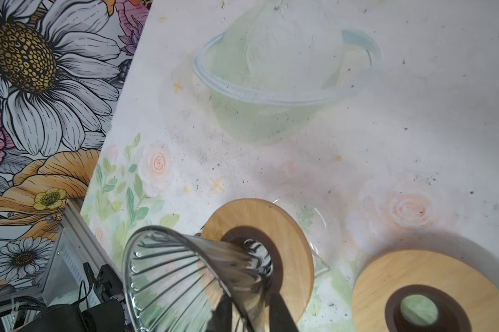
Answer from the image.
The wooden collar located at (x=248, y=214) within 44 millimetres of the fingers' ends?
no
